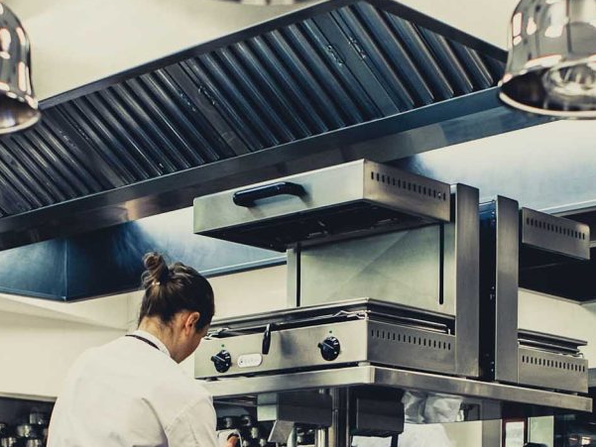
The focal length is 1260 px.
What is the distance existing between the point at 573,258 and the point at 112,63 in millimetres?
1624

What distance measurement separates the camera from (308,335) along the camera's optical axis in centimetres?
332

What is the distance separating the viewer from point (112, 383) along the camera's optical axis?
2537mm

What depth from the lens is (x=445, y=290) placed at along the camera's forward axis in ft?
12.0

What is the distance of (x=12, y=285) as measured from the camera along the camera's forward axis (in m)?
5.87

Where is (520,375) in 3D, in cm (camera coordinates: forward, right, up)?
(367, 65, -44)

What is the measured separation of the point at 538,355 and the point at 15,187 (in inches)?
73.5

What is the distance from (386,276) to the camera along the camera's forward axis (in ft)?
12.5

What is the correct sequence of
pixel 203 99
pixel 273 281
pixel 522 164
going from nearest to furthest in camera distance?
pixel 203 99, pixel 522 164, pixel 273 281

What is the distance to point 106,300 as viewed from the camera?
25.8ft

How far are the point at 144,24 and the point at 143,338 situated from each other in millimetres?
1095

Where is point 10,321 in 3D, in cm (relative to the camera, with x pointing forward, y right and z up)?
(731, -167, -57)

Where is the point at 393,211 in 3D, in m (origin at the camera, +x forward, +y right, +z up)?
(3.56, 0.27, 0.03)

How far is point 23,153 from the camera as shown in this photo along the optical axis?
423 cm

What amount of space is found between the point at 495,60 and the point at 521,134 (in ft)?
4.62

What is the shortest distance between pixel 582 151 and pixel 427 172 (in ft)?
1.80

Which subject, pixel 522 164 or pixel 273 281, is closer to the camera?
pixel 522 164

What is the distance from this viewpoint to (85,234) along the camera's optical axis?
5.34 metres

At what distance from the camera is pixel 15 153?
4246 mm

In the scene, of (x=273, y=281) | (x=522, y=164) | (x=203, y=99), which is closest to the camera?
(x=203, y=99)

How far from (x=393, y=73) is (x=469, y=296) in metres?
0.70

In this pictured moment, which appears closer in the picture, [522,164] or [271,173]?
[271,173]
